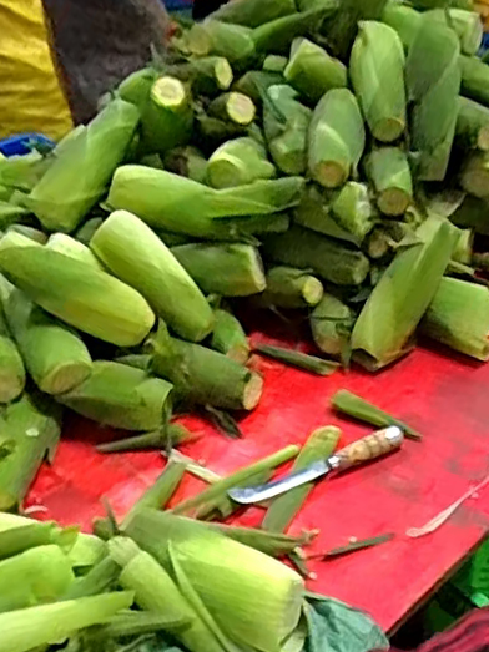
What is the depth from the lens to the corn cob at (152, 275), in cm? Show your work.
Edges: (102, 222), (211, 331)
Real span parallel to the image plane ≈ 19.3 cm
Span in pixels = √((211 - 102)² + (331 - 222)²) = 154 px
Focal length ≈ 740 px
Distance = focal length · real span / span in pixels = 740 · 19.3 / 154 = 92.7 cm
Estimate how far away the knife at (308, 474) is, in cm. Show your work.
Edges: (235, 502), (405, 433)
Real span parallel to the image plane ≈ 19.6 cm
Span in pixels = √((405 - 235)² + (502 - 433)²) = 183 px
Distance = focal length · real span / span in pixels = 740 · 19.6 / 183 = 79.3 cm
